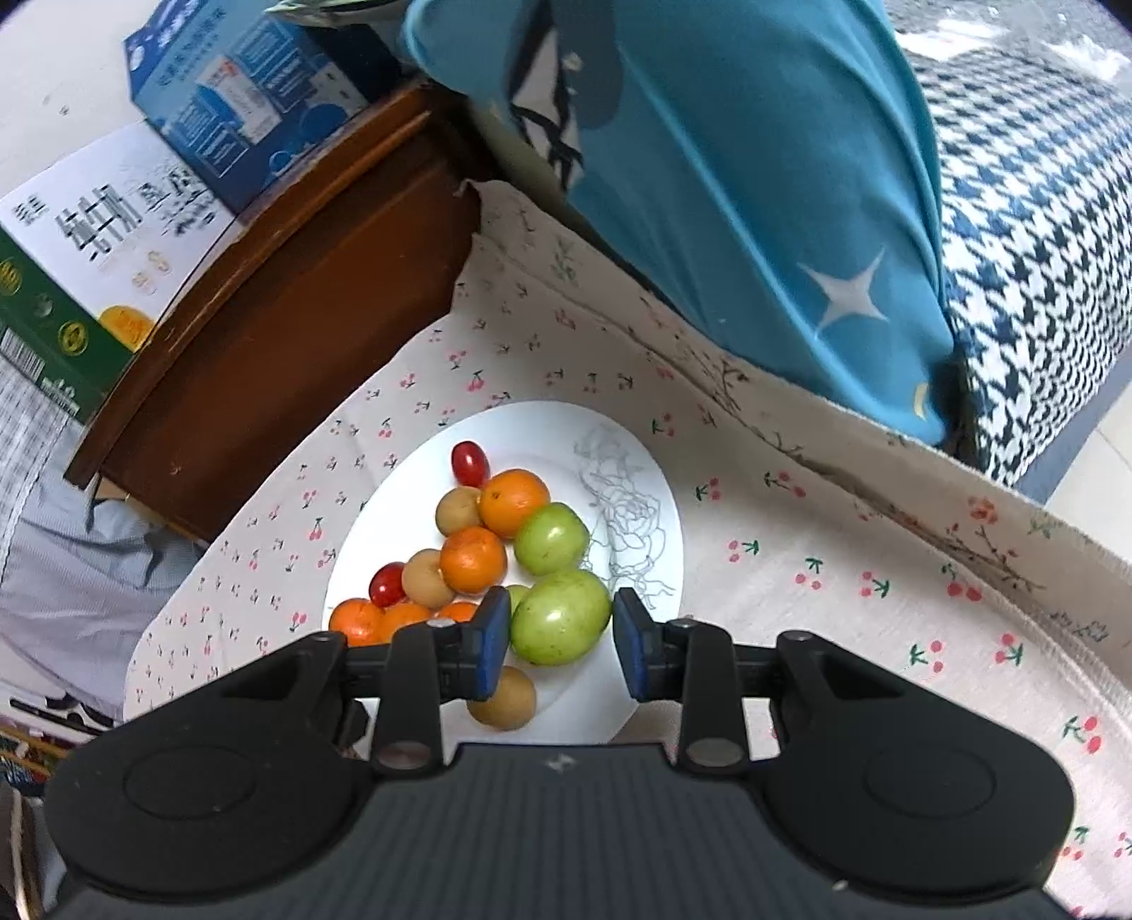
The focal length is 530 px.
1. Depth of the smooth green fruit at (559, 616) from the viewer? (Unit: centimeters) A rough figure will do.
Around 14 cm
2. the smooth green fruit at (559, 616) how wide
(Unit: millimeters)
Around 24 mm
